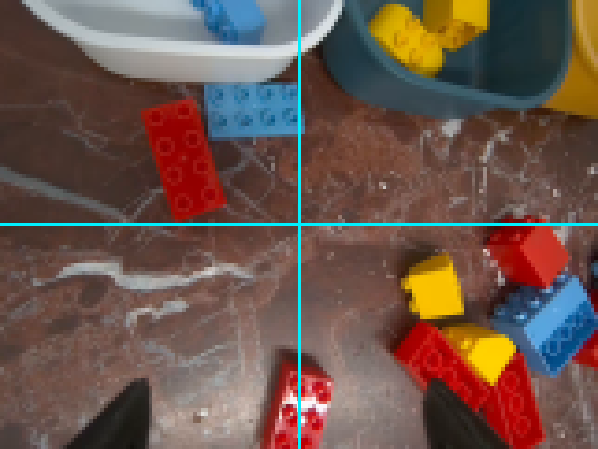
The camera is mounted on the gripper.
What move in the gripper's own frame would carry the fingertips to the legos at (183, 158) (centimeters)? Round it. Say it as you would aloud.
Left: six centimetres, then up: three centimetres, then forward: thirteen centimetres.
